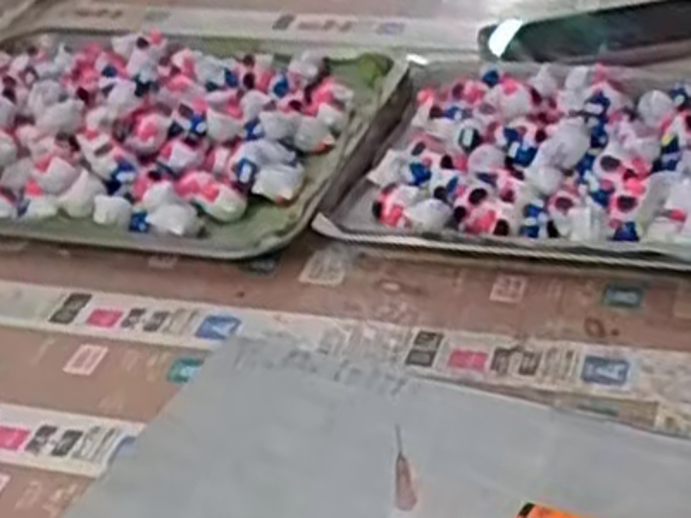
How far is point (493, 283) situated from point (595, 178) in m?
0.08

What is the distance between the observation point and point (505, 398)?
529 millimetres

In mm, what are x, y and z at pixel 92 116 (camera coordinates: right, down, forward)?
(-150, -85, 717)

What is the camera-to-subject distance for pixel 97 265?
2.109 feet

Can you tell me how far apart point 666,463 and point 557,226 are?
6.81 inches

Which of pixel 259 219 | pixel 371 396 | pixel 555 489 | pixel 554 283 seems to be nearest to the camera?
pixel 555 489

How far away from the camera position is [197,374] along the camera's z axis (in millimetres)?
564

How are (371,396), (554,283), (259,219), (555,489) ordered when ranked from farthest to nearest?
(259,219), (554,283), (371,396), (555,489)

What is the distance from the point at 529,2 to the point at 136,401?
1.661ft

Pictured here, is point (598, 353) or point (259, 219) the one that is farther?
point (259, 219)

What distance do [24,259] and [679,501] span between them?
1.219ft

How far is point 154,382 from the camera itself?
0.56 meters

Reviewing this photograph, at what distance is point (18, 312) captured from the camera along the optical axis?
2.029 ft

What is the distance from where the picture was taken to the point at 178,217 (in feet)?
2.11

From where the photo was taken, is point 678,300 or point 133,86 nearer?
point 678,300

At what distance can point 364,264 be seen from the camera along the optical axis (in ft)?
2.07

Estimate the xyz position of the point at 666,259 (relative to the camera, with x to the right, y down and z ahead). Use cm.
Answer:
(15.5, 0.0, 58.3)

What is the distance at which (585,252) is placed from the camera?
59.2 centimetres

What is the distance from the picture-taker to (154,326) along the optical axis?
1.984 ft

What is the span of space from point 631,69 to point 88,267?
1.159 feet

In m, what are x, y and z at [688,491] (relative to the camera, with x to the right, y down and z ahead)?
(0.134, 0.091, 0.467)

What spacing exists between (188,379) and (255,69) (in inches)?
10.55

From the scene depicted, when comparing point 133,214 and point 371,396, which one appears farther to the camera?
point 133,214
